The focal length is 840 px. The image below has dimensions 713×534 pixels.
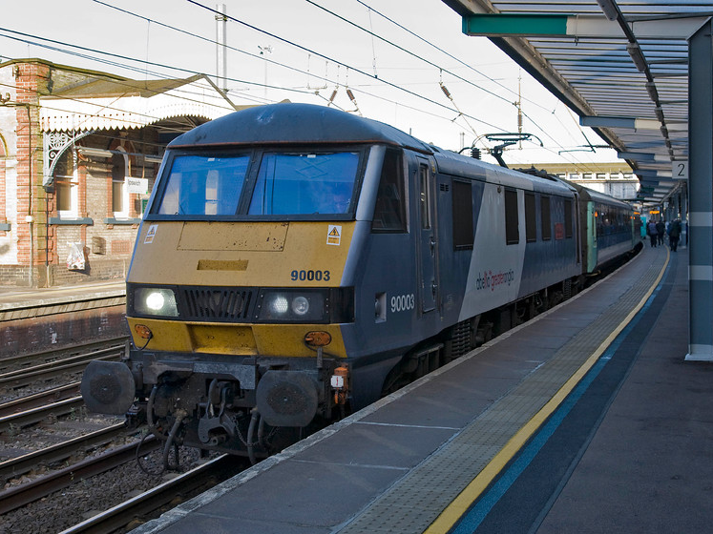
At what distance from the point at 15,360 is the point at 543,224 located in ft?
32.3

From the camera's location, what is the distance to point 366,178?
7.34 metres

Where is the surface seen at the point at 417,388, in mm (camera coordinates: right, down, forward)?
(626, 1248, 8626)

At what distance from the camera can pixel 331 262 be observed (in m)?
6.87

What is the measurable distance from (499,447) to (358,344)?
56.2 inches

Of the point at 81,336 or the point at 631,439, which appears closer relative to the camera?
the point at 631,439

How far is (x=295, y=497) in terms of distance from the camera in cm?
539

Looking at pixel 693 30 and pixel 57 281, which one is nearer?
pixel 693 30

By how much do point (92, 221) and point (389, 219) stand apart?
20.3 meters

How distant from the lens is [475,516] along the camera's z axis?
501 cm

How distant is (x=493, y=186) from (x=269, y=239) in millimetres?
5419

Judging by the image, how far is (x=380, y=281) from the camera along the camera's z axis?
24.3ft

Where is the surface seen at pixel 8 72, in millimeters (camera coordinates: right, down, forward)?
(-10254, -5718, 24602)

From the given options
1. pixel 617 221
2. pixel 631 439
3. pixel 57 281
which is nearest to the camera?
pixel 631 439

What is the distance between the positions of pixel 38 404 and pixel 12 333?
658 centimetres

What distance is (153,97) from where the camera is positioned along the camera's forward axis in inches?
967

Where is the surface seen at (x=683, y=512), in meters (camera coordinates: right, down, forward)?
(1.96, 1.47, 5.05)

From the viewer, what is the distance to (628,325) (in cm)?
1423

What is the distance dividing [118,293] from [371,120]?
50.8ft

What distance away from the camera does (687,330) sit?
1333cm

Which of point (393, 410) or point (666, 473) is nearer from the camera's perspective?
point (666, 473)

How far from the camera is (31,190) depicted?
23.8m

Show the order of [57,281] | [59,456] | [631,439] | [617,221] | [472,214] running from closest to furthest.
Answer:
[631,439] → [59,456] → [472,214] → [57,281] → [617,221]
